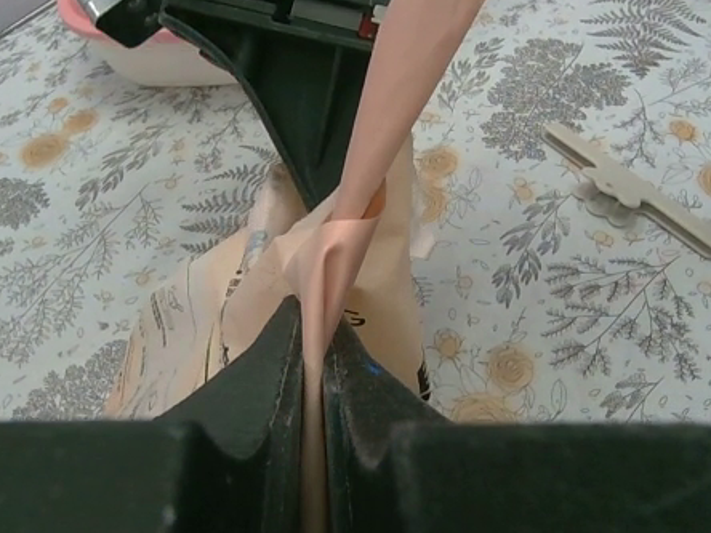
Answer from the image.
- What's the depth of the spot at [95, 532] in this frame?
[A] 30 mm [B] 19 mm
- A
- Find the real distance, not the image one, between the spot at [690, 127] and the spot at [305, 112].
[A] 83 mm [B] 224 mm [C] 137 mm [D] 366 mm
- D
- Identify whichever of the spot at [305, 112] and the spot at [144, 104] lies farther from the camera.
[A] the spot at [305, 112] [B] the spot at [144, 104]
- B
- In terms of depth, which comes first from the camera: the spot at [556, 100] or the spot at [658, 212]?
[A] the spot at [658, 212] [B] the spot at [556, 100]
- A
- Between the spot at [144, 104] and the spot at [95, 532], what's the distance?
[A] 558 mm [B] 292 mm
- A
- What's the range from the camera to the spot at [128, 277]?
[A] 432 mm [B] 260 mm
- A
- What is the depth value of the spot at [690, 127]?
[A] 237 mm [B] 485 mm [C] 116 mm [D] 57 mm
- B
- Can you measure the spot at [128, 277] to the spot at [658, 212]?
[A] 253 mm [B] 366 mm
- B
